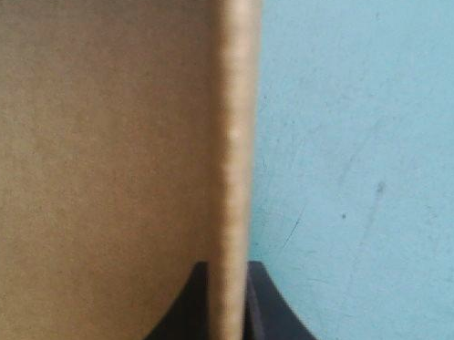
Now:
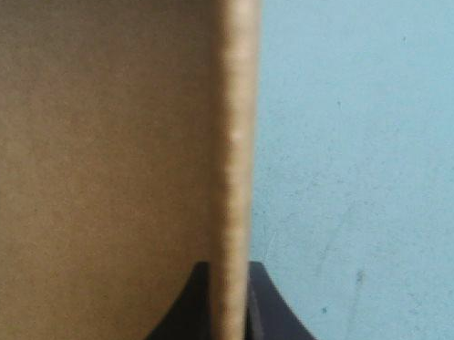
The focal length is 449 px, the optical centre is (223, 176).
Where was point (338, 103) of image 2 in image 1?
[377, 15]
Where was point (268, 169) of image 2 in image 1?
[300, 79]
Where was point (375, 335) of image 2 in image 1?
[389, 241]
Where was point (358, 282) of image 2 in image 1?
[378, 192]
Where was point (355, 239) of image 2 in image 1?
[379, 152]
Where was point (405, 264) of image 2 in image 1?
[426, 179]
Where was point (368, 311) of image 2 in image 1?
[385, 219]
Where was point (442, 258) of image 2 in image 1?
out of view
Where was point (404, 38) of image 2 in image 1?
out of view
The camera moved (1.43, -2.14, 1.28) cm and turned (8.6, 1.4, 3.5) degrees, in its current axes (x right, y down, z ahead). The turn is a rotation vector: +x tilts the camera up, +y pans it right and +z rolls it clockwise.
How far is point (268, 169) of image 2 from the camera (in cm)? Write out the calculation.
In image 1: (300, 79)
Lens distortion: small
Without the rotation = (300, 79) rotated by (-8.6, -1.4, -3.5) degrees = (283, 144)
Parallax in y = 144 − 169 = -25 px
Pixels from centre = 144 − 176 = -32 px
Depth = (focal length × move down − pixels from centre × move ahead) ÷ parallax = (449 × (-2.14) − (-32) × 1.28) ÷ (-25) = (-960.86 − (-40.96)) ÷ (-25) = -919.9 ÷ (-25) = 36.8 cm
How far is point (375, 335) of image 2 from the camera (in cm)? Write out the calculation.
In image 1: (389, 241)
Lens distortion: small
Without the rotation = (389, 241) rotated by (-8.6, -1.4, -3.5) degrees = (388, 301)
Parallax in y = 301 − 335 = -34 px
Pixels from centre = 301 − 176 = 125 px
Depth = (focal length × move down − pixels from centre × move ahead) ÷ parallax = (449 × (-2.14) − 125 × 1.28) ÷ (-34) = (-960.86 − 160) ÷ (-34) = -1120.86 ÷ (-34) = 33.0 cm
